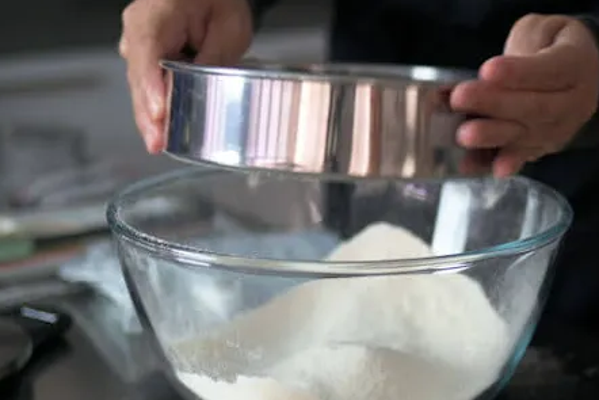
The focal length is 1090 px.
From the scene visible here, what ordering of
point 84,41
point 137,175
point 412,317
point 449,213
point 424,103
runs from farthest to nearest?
1. point 84,41
2. point 137,175
3. point 449,213
4. point 412,317
5. point 424,103

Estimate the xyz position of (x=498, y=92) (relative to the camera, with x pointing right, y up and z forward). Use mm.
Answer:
(94, 51, 520)

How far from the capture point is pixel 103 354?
0.68 meters

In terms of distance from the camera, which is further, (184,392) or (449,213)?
(449,213)

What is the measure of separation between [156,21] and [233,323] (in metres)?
0.20

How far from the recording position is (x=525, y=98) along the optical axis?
53cm

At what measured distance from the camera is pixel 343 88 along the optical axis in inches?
19.8

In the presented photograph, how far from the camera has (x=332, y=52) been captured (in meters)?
1.05

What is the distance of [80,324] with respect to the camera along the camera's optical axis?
73cm

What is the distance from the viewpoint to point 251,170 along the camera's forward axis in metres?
0.54

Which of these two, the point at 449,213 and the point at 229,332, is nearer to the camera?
the point at 229,332

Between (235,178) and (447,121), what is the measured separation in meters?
0.26

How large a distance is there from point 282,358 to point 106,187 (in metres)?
0.54

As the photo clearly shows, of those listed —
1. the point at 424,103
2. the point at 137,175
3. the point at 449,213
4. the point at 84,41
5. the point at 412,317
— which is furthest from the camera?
the point at 84,41

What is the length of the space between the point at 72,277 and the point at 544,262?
367 mm

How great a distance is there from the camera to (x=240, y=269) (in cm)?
50

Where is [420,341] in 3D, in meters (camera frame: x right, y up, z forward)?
(0.07, -0.08, 0.59)

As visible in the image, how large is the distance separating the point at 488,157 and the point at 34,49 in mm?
1243

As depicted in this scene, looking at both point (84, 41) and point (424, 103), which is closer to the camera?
point (424, 103)

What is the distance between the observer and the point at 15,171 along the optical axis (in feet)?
3.75

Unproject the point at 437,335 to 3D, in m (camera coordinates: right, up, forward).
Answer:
(0.08, -0.07, 0.60)

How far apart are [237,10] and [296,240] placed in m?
0.16

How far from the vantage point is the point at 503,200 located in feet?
2.24
